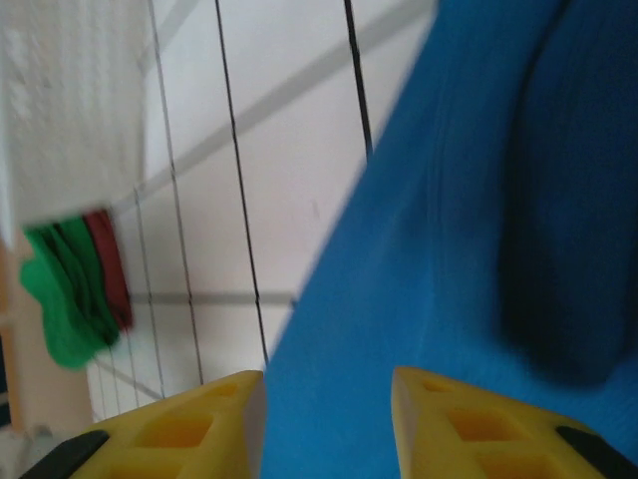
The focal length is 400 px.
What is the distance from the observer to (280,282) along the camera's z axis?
0.209 m

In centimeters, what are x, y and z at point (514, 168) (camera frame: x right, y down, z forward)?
(5.5, -2.1, 11.0)

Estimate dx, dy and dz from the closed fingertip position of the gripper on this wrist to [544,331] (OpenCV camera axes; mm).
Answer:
(60, -10, 15)

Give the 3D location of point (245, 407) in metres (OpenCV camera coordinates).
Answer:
(-0.014, 0.031, 0.073)

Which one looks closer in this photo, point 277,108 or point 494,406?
point 494,406

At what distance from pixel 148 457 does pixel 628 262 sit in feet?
0.358

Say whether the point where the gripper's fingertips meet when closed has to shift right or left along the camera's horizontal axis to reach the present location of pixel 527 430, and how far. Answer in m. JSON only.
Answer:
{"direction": "right", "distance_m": 0.031}

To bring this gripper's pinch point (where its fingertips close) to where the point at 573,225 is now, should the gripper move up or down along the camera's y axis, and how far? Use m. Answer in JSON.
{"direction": "up", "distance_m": 0.039}

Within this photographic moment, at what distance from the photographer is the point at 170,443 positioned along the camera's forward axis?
2.82 inches

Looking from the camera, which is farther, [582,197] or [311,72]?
[311,72]

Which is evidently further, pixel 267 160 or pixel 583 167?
pixel 267 160

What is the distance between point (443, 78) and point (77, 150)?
290 millimetres

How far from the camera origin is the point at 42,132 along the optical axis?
27.9 cm

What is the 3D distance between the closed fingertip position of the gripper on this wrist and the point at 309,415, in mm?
115

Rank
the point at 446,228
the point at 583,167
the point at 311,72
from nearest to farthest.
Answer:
the point at 583,167 < the point at 446,228 < the point at 311,72

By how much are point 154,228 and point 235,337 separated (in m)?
0.154

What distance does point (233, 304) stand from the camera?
9.89 inches

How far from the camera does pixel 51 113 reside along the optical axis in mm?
281

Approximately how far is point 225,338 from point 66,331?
25.6cm

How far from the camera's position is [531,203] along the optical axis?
10.8 cm

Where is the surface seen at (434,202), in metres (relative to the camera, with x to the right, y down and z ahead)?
(0.037, -0.013, 0.127)

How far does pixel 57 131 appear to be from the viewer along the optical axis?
0.287 meters

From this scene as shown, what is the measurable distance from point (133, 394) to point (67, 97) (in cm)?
34.0

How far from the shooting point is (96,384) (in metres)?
0.641

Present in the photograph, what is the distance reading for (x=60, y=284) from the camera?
1.310 feet

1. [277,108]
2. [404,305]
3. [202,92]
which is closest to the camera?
[404,305]

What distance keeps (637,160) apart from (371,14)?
10.3 centimetres
